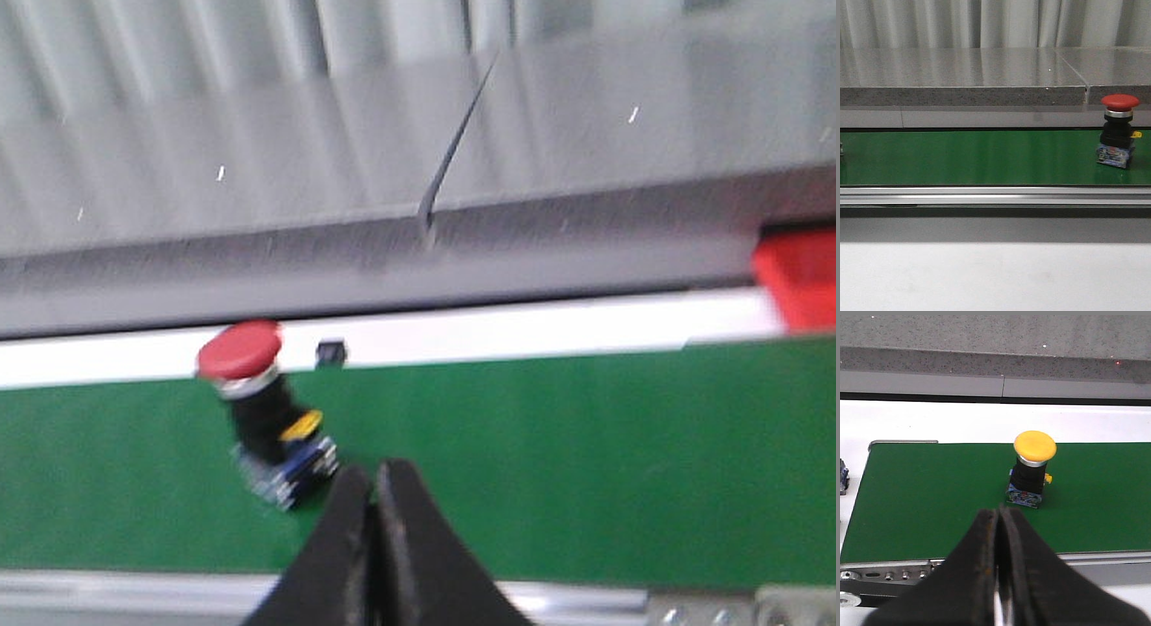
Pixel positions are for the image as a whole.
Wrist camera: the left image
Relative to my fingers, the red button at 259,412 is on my left.
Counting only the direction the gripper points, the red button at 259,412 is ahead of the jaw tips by 17.6 cm.
